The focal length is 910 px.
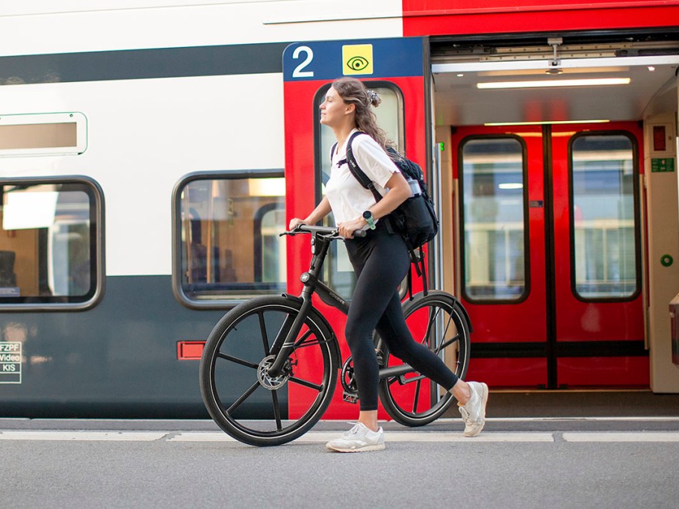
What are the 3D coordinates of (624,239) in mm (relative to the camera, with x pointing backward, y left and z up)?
(-6917, -2159, 116)

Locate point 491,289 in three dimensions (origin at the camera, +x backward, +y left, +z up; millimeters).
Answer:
(-7068, -1181, -275)

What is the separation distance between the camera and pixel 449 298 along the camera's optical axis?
4632 millimetres

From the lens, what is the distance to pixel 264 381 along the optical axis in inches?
159

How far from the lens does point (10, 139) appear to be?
5066mm

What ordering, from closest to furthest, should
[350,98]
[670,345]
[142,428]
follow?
[350,98] < [142,428] < [670,345]

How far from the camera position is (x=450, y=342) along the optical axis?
4.74m

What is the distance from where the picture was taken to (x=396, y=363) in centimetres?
470

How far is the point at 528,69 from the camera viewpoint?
15.9 ft

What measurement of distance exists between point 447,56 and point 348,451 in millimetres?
2220

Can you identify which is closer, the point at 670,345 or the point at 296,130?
the point at 296,130

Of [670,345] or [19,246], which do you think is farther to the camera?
[670,345]

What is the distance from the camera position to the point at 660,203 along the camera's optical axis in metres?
6.46

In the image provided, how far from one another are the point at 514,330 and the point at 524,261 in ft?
1.76

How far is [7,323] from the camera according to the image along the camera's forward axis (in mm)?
5058

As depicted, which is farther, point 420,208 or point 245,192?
point 245,192

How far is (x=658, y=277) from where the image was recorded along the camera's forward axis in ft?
21.2

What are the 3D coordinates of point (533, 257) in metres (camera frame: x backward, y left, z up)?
(-7.01, -1.49, -0.02)

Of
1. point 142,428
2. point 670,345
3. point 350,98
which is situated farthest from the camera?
point 670,345

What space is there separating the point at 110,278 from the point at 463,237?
10.1 ft

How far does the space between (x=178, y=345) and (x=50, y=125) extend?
1396 mm

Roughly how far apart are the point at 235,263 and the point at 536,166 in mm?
2981

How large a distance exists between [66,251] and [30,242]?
229 millimetres
